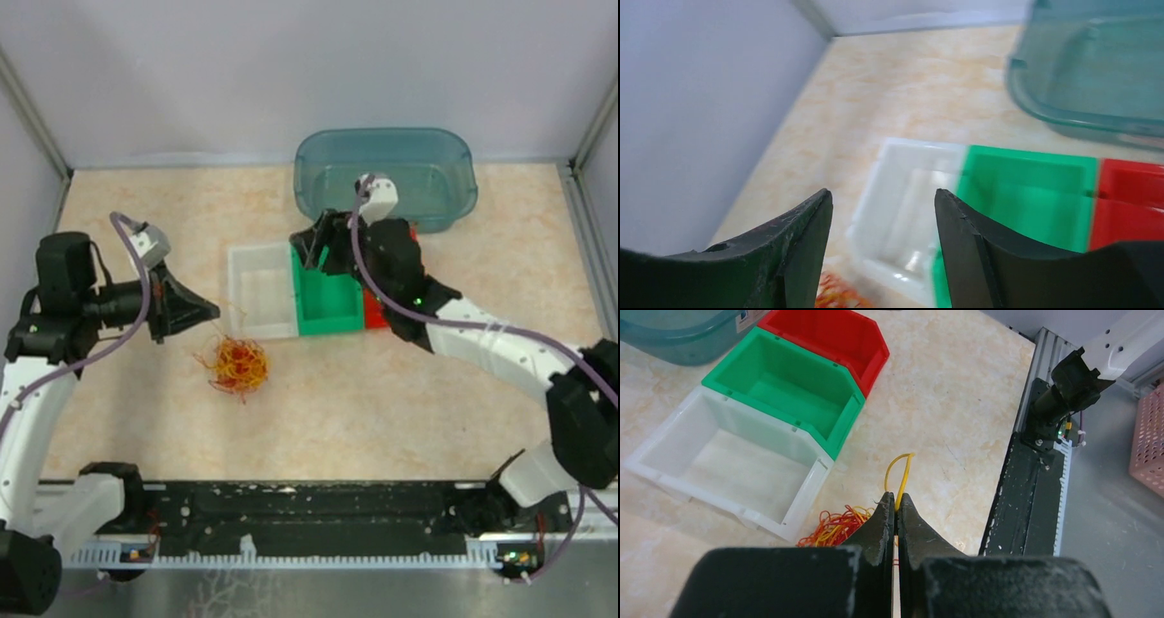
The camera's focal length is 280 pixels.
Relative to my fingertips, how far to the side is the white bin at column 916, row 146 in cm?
The lateral move that lines the hand up with the white bin at column 916, row 146 is 3.5cm to the right.
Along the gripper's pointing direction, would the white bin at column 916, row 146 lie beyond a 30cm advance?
Nope
